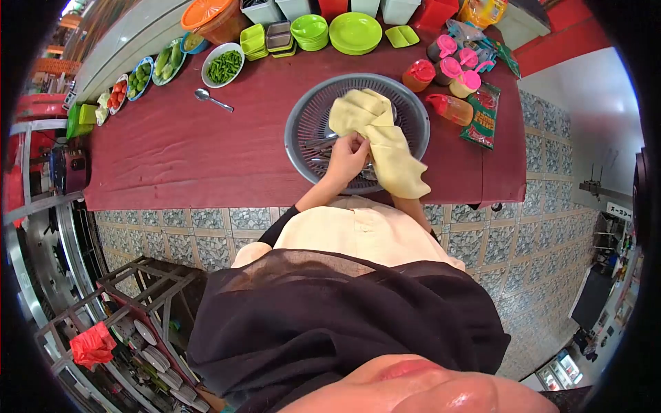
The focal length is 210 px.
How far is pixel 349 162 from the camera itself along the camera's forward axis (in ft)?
1.161

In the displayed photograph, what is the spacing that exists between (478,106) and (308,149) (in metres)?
0.532

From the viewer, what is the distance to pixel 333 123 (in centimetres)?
39.7

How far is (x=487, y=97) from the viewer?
0.459 meters

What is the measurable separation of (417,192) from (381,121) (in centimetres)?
14.6

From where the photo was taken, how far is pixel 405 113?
48.3 cm

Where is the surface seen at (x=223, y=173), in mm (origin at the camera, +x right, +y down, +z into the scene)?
(-327, -87, 607)

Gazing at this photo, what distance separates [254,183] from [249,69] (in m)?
0.369

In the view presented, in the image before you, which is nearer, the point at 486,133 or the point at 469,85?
the point at 469,85

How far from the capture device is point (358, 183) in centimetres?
52.9

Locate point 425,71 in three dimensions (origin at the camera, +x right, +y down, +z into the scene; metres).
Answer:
(0.244, -0.322, 0.414)

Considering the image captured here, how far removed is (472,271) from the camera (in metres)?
1.411

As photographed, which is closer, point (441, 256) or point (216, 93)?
point (441, 256)

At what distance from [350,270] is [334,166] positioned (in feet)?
0.655

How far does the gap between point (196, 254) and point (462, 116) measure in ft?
6.729

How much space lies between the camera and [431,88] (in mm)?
536

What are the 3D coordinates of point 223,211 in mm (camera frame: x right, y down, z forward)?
(-788, 84, 1473)

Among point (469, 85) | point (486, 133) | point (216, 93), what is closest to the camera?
point (469, 85)

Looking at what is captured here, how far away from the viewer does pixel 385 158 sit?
0.354 m

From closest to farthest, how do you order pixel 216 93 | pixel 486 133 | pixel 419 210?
pixel 419 210
pixel 486 133
pixel 216 93

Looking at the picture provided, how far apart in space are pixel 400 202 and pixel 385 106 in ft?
0.572

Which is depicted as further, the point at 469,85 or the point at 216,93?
the point at 216,93

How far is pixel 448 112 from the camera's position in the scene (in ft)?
1.563
